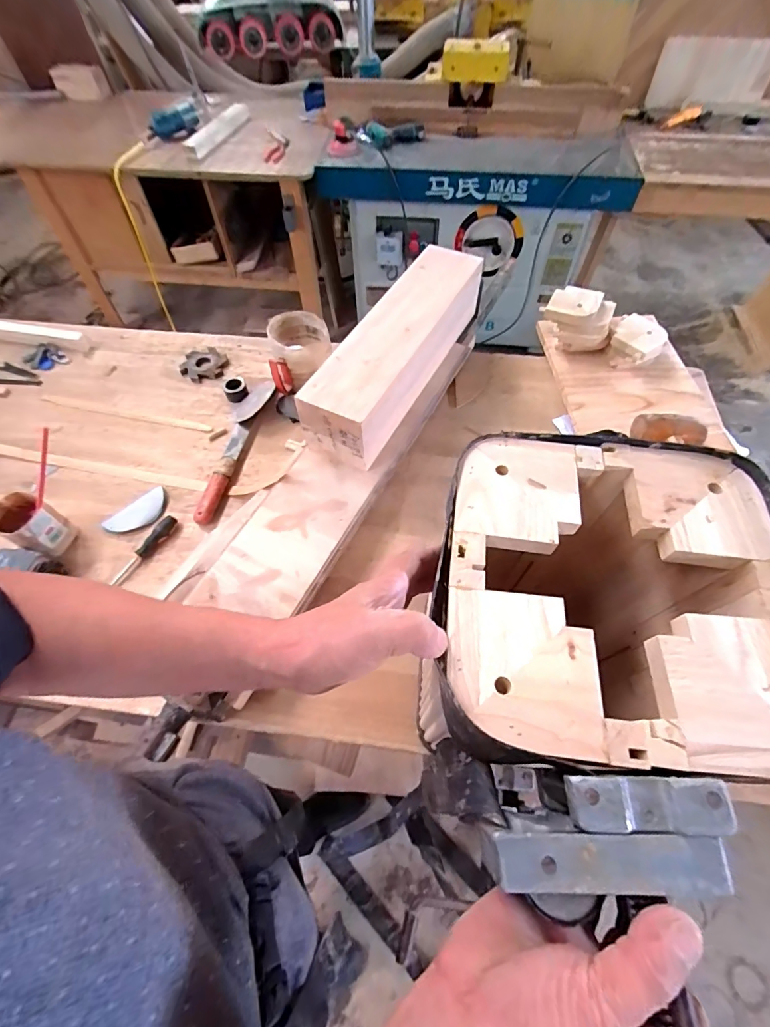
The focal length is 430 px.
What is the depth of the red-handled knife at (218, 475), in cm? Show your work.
Edges: (246, 425), (199, 525)
True size across the line of sight ≈ 20.7 cm
Size in the image = √((246 − 199)² + (525 − 425)²) = 110 px
Distance = focal length × true size / size in the image = 430 × 20.7 / 110 = 80.9 cm
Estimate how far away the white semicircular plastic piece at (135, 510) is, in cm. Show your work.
Edges: (105, 531), (166, 491)
True size across the line of sight ≈ 12.9 cm
Size in the image = √((166 − 105)² + (531 − 491)²) = 73 px
Distance = focal length × true size / size in the image = 430 × 12.9 / 73 = 76.0 cm
